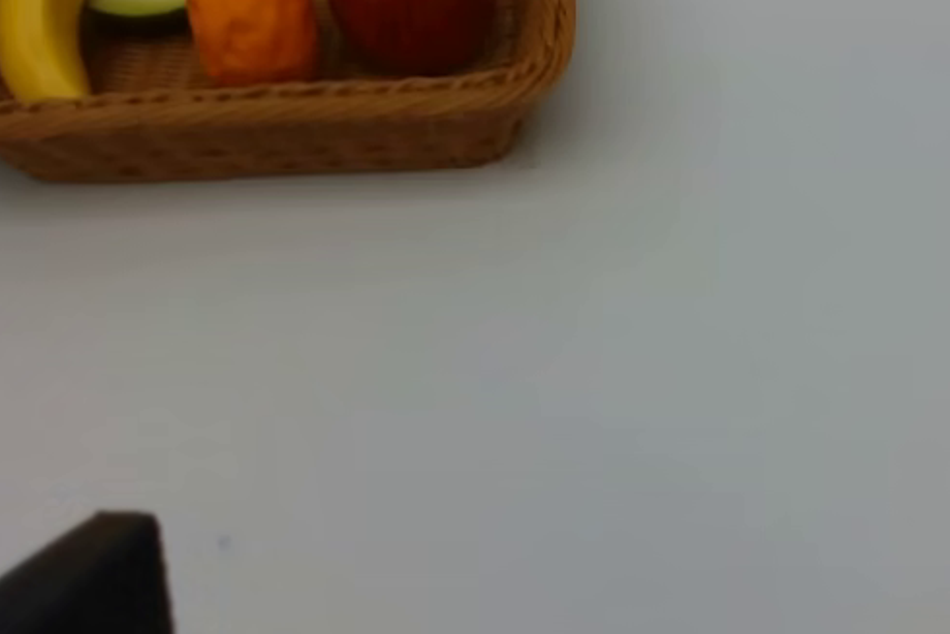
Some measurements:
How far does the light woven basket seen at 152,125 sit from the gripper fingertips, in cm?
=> 43.1 centimetres.
